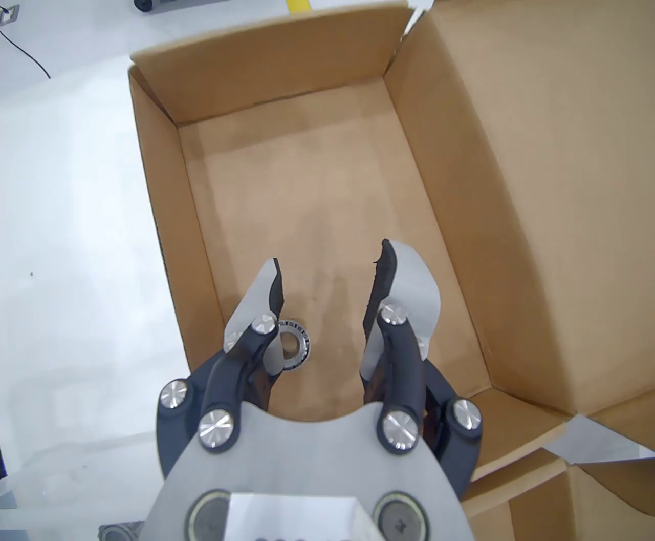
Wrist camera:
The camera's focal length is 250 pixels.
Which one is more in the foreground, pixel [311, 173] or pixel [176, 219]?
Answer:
Pixel [176, 219].
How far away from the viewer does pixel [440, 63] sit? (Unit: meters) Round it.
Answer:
0.17m.
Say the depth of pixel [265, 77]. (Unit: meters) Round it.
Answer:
0.19m.
